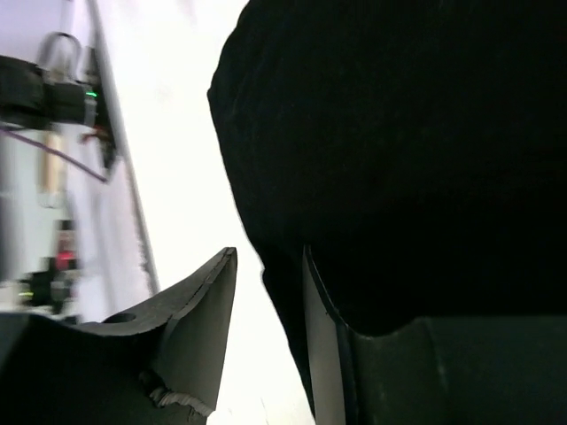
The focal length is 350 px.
More than 60 inches between the camera and the point at (73, 61)? -> no
Does the point at (337, 288) lie farther from the camera than the point at (50, 112)? -> no
For this image, determine the depth of the point at (396, 167). (in inches) Just the number. -> 4.3
By how much does the camera's distance to the point at (97, 286) exceed its distance to the point at (522, 162)? (in inches) Just the number. -> 24.5
what is distance of the point at (324, 332) to the camera
(in inches) Just the number. -> 3.2
Any idea how far the point at (522, 162) is from the point at (73, 61)? (in inches) Just the number. -> 30.7
